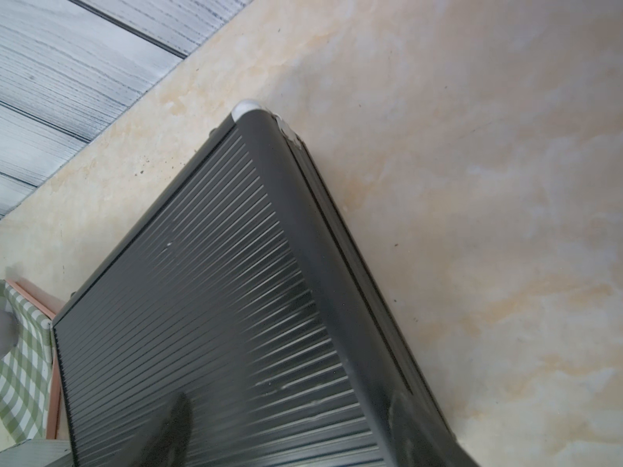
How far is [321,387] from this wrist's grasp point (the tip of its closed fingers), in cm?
1.4

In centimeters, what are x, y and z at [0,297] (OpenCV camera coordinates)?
(-59.6, 11.2, 44.7)

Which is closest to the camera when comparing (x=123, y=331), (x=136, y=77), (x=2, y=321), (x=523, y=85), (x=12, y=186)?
(x=523, y=85)

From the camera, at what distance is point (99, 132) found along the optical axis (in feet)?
1.17

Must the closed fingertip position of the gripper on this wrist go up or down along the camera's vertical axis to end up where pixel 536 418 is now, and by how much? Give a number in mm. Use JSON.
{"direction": "down", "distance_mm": 26}

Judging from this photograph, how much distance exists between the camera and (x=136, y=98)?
31.3 centimetres

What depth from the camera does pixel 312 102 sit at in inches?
7.72

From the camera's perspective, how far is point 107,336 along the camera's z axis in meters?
0.19

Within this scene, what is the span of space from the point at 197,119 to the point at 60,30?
14.5 cm

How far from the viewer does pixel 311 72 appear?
198 millimetres

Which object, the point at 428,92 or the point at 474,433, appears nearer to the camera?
the point at 474,433

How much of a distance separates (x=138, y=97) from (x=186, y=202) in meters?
0.25

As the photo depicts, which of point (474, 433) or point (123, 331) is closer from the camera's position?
point (474, 433)

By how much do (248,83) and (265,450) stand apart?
24.2 centimetres

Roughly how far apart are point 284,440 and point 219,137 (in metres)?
0.14

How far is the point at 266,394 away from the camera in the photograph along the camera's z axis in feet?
0.38

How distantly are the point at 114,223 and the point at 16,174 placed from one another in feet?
0.99

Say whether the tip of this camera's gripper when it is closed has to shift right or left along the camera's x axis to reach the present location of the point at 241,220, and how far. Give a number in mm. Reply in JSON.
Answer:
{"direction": "left", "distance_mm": 29}

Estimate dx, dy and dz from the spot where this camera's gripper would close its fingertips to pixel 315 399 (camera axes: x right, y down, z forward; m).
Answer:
(0.008, 0.007, 0.011)

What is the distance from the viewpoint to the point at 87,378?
0.20 metres

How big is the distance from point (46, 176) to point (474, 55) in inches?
24.83

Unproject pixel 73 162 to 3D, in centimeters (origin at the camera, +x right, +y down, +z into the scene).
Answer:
(-37.5, -10.4, 38.7)

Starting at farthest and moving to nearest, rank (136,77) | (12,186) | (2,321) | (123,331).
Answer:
(12,186)
(2,321)
(136,77)
(123,331)

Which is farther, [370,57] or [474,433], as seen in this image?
[370,57]

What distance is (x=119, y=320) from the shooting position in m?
0.18

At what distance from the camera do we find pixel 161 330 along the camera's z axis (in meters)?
0.16

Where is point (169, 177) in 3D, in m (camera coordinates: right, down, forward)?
(-0.153, -0.055, 0.271)
